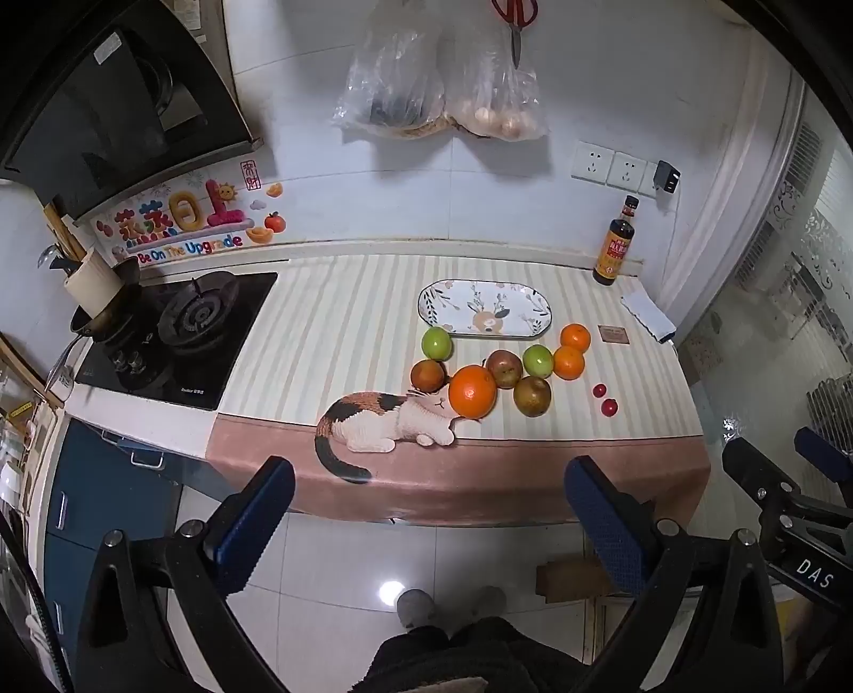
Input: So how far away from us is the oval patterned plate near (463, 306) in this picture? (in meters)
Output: 0.683 m
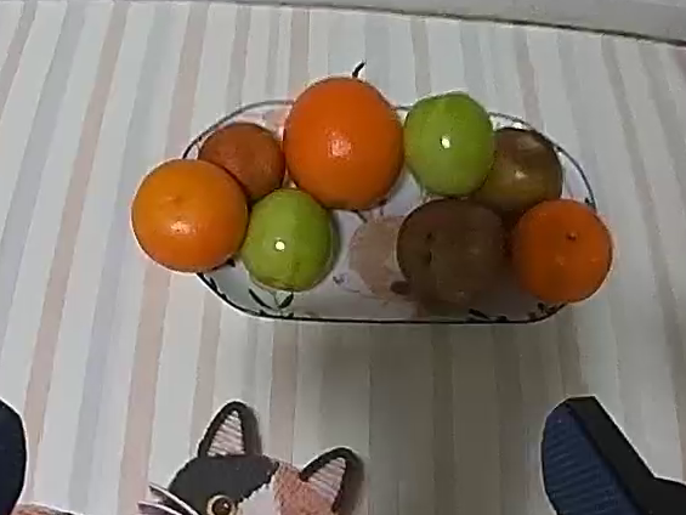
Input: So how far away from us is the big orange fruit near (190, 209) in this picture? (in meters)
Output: 0.400 m
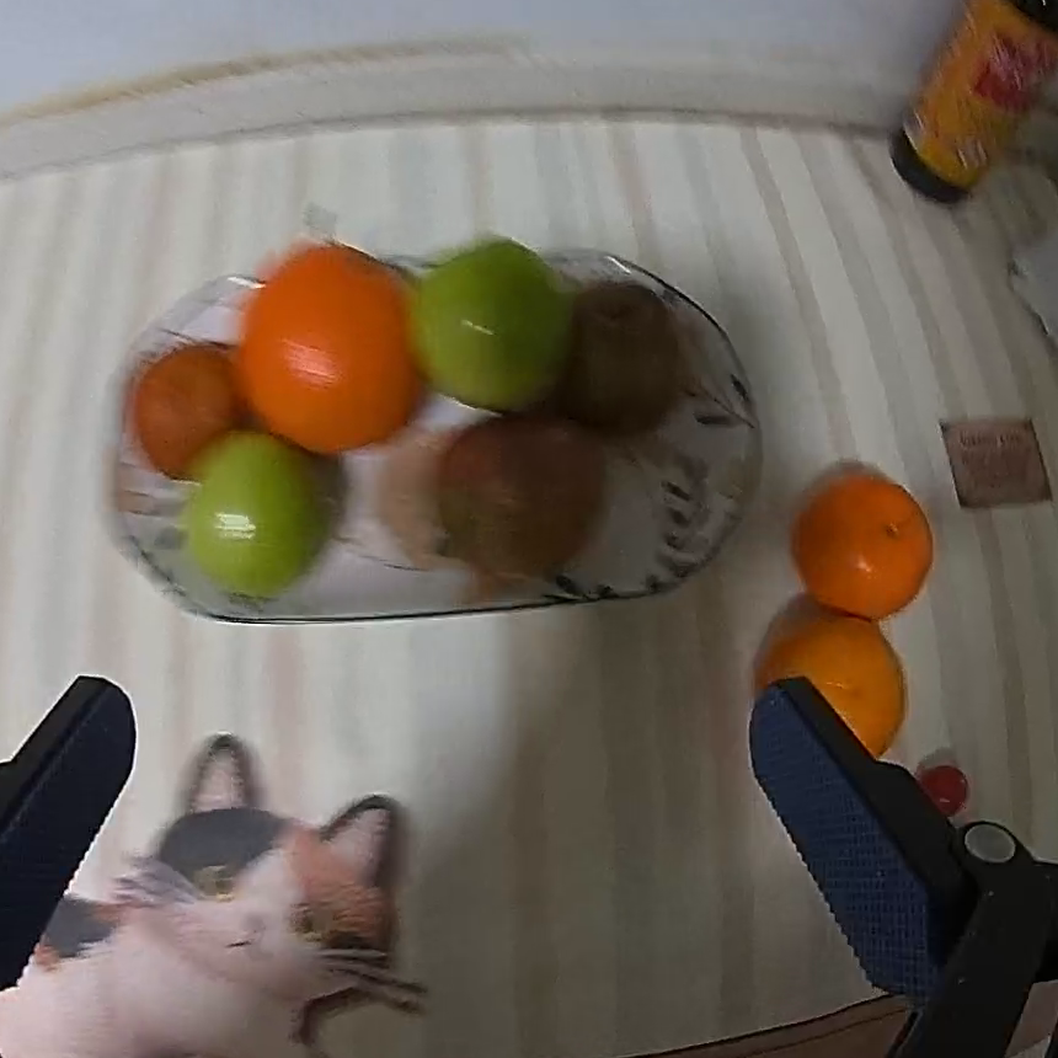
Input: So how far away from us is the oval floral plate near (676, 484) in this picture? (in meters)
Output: 0.310 m
